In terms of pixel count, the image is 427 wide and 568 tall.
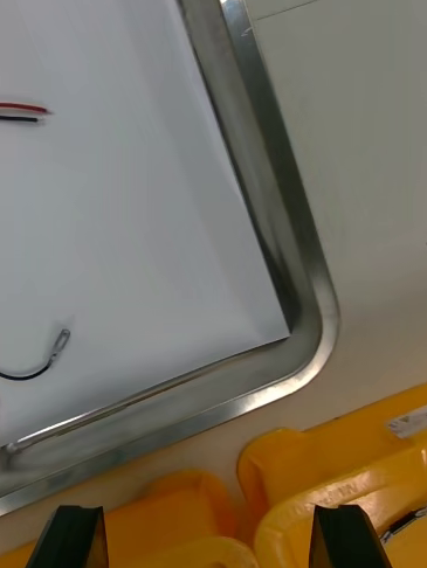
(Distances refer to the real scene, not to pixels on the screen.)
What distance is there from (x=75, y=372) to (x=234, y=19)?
0.187 meters

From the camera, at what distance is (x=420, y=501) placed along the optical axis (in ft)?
1.016

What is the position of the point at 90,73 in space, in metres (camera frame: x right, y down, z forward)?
(-0.057, -0.099, 0.217)

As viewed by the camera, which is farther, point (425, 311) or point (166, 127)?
point (425, 311)

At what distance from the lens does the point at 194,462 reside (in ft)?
0.905

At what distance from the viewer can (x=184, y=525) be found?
0.769 ft

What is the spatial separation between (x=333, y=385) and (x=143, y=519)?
0.134 m

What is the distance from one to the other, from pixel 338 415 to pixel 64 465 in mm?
163

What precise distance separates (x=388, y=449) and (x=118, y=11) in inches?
9.89

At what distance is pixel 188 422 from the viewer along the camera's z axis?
237 millimetres

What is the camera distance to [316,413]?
0.926 ft

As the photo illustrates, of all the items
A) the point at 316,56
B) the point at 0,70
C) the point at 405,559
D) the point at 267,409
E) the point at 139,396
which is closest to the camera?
the point at 0,70

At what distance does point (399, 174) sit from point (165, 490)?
22.5 cm

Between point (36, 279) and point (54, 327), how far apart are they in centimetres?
2.7

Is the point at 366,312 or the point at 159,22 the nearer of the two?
the point at 159,22

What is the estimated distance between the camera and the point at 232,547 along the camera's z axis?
217 mm

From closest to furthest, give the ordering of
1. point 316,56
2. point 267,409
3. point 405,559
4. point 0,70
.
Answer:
1. point 0,70
2. point 316,56
3. point 267,409
4. point 405,559

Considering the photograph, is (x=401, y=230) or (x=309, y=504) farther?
(x=401, y=230)

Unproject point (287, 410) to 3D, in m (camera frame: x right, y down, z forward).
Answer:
(0.045, 0.077, 0.279)

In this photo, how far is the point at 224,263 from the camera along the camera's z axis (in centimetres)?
24.9

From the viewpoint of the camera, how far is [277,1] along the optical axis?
22.4 cm

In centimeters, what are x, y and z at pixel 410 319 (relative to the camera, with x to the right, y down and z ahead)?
(11.9, 2.2, 27.8)

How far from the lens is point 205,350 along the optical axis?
25.8 cm
